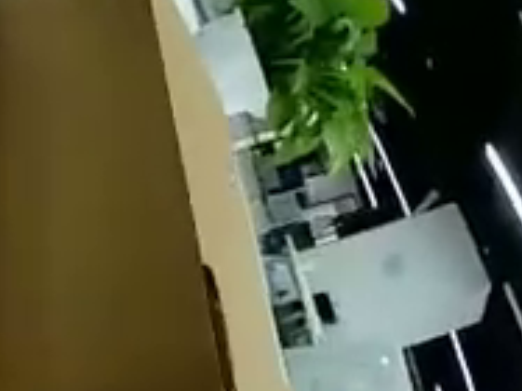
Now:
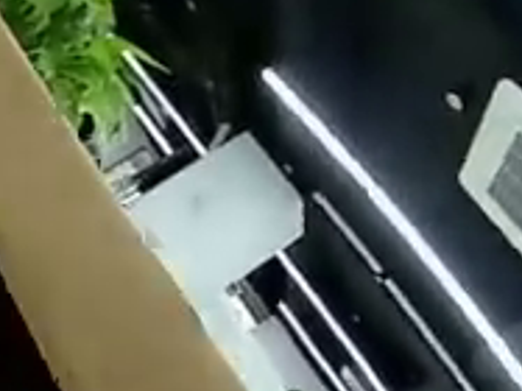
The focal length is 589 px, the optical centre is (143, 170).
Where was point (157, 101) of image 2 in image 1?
[375, 149]
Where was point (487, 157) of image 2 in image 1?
out of view
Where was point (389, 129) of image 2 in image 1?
out of view
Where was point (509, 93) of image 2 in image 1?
out of view
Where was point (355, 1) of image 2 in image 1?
out of view
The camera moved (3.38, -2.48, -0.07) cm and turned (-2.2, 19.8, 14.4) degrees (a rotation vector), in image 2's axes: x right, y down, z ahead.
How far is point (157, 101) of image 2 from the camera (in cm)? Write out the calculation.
Match in image 1: (375, 149)
Lens distortion: too large to triangulate
Depth by eye ≈ 522.7 cm
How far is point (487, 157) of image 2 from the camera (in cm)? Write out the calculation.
Match in image 1: out of view, so can't triangulate
Depth by eye ≈ 245.9 cm
